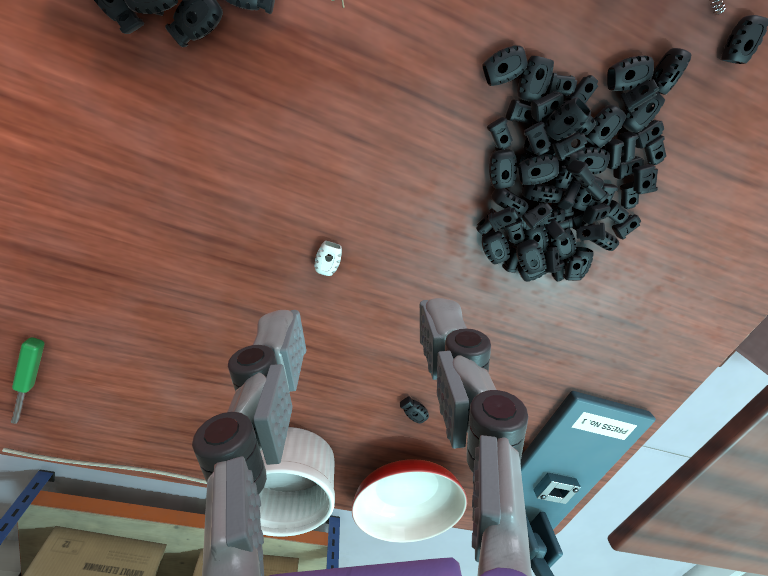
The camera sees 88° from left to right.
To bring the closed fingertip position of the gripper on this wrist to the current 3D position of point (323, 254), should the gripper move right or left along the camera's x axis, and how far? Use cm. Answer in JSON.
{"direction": "left", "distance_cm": 3.3}

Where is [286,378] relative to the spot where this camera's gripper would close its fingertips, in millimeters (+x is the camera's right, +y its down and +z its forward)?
(-23, 8, -7)

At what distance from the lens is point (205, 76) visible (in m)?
0.222

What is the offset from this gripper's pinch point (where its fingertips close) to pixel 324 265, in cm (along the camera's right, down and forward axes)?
(-3.3, -3.4, 14.2)

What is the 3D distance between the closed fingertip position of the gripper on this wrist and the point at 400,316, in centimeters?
17.9

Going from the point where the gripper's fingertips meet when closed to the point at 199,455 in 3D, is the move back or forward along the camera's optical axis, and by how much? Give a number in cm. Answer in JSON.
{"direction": "back", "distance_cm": 4.4}

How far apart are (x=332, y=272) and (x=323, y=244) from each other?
21 millimetres

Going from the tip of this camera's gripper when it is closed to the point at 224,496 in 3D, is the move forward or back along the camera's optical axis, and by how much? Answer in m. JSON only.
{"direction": "back", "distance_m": 0.052}

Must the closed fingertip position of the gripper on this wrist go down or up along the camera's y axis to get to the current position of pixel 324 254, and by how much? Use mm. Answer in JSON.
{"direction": "up", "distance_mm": 42}

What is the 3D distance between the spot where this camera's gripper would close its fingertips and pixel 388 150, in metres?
0.158

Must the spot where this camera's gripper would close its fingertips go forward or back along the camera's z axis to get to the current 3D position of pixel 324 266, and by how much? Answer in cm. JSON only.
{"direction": "forward", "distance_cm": 14.3}

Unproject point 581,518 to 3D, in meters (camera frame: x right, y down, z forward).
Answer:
(0.717, 0.836, 1.450)

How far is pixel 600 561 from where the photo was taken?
1606mm

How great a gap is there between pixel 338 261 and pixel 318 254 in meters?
0.014

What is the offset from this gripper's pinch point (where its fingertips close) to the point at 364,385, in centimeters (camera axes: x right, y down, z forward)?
(-0.9, 6.3, 20.9)

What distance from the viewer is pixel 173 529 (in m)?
1.161

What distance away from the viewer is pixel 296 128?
0.779 ft

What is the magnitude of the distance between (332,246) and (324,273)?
19mm

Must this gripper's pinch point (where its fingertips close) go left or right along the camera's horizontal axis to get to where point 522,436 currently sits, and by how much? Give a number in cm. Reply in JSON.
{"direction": "right", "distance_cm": 3.8}

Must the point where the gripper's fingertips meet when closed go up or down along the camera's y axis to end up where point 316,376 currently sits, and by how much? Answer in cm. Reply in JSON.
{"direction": "down", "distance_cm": 5.4}
